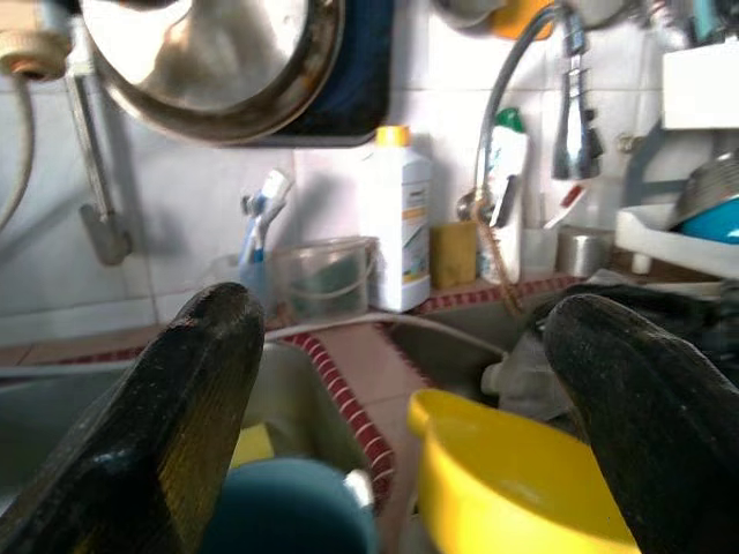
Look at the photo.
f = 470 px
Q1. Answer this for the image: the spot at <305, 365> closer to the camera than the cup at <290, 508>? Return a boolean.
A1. false

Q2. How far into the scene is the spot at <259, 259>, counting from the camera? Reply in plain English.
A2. Somewhere near 0.534 m.

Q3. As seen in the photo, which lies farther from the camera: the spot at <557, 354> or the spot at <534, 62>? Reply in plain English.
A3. I think the spot at <534, 62>.

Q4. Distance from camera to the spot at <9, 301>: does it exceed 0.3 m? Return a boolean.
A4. true

